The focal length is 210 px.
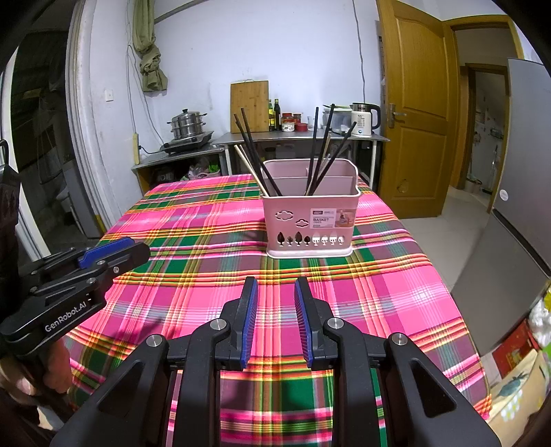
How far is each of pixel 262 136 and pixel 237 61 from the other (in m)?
0.786

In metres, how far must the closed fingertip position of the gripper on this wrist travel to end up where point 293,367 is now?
0.135

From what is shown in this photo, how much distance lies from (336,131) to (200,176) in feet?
3.410

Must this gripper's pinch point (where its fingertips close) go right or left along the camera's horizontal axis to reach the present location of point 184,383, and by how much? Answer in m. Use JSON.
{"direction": "left", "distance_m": 0.029}

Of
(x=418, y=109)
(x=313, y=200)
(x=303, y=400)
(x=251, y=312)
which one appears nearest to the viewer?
(x=251, y=312)

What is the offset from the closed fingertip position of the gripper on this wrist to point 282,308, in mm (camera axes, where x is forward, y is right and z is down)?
(141, 10, 67)

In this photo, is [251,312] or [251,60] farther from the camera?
[251,60]

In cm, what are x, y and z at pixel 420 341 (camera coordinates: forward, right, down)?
(19.4, 18.5, 14.0)

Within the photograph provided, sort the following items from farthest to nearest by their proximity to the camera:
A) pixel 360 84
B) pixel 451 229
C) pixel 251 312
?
pixel 451 229
pixel 360 84
pixel 251 312

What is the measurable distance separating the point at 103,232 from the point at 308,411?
69.44 inches

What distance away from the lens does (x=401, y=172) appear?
1441 millimetres

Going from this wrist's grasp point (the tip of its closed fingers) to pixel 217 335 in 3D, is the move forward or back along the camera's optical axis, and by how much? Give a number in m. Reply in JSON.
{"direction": "back", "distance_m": 0.056}

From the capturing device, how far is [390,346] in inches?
2.43

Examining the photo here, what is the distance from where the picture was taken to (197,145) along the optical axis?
1300mm

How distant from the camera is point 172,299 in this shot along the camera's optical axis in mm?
288

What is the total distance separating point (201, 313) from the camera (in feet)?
0.875

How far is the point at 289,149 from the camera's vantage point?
1628 mm

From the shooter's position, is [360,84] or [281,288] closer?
[281,288]

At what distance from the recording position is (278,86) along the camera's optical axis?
143.6 cm

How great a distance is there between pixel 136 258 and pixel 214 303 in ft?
0.528

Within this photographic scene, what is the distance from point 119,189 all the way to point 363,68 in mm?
2156

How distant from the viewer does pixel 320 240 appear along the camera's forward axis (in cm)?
33.7

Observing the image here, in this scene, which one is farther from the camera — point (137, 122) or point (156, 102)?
point (156, 102)

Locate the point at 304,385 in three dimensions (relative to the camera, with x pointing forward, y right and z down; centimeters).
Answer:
(17.9, 3.2, 16.4)

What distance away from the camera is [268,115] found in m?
1.499

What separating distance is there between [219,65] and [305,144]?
102.5 centimetres

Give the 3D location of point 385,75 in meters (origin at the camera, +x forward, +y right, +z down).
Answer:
(1.064, 0.803, -1.134)
